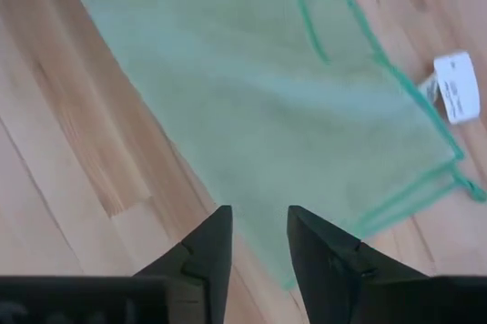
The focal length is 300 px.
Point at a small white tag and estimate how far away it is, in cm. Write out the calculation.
Position in the image: (453, 65)
Endpoints: (450, 54), (466, 120)
Span in pixels = sqrt((466 - 450)^2 + (120 - 54)^2) = 68 px
Actual span ≈ 5.3 cm
Depth = focal length * actual span / span in pixels = 300 * 5.3 / 68 = 23.4 cm
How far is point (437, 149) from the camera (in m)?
0.232
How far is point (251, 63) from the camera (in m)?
0.237
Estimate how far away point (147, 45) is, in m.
0.241
